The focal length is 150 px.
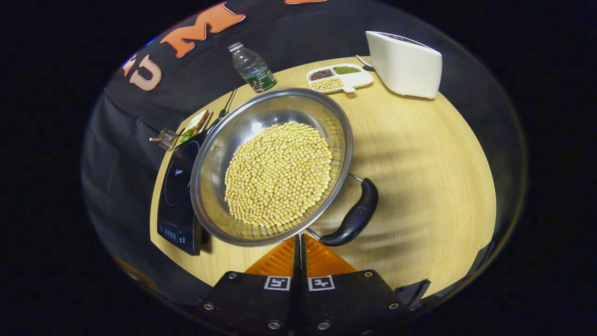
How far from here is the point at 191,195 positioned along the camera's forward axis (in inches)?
7.58

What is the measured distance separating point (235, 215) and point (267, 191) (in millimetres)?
67

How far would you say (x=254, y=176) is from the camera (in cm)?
21.9

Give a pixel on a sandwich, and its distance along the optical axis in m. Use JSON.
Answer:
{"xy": [195, 126], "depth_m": 0.383}

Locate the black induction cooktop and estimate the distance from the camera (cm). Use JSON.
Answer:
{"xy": [173, 187], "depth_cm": 27.1}

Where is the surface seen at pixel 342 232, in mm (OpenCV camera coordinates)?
(44, 69, 135)

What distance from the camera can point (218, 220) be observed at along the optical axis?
0.183 meters

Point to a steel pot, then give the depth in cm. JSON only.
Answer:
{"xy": [215, 153], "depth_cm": 24.2}

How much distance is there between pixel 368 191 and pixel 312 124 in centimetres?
13.6

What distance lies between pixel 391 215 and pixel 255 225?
173 millimetres

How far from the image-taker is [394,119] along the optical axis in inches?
7.72

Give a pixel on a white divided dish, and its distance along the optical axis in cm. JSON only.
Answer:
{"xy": [339, 78], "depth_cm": 26.7}

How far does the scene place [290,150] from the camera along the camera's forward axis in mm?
217

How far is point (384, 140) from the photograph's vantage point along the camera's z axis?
188mm

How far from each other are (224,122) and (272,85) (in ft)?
0.464

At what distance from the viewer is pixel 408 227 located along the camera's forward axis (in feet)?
0.428

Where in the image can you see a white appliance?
[403,63]

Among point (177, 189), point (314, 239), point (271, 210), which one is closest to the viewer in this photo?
point (314, 239)

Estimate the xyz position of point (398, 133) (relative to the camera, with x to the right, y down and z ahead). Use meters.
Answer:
(0.151, -0.067, 0.184)

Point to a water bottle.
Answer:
[252, 67]

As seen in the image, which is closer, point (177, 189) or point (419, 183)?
point (419, 183)

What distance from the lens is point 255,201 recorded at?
201 millimetres

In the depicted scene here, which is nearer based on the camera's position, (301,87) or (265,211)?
(265,211)
